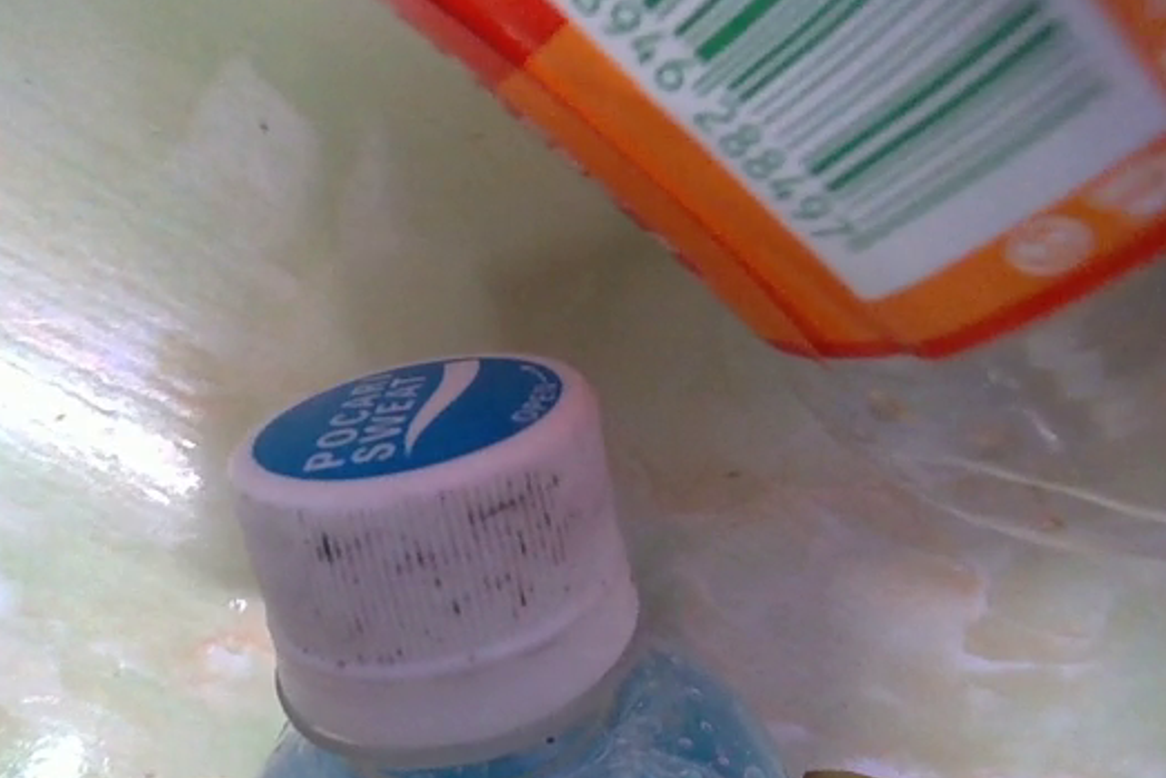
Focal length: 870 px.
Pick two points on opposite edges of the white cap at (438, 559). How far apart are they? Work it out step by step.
True span ≈ 2.9 cm
Opposite edges: (265, 595), (618, 522)
Span in the image = √((618 - 265)² + (595 - 522)²) = 360 px
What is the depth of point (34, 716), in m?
0.121
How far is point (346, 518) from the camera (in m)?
0.061
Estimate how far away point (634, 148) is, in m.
0.047
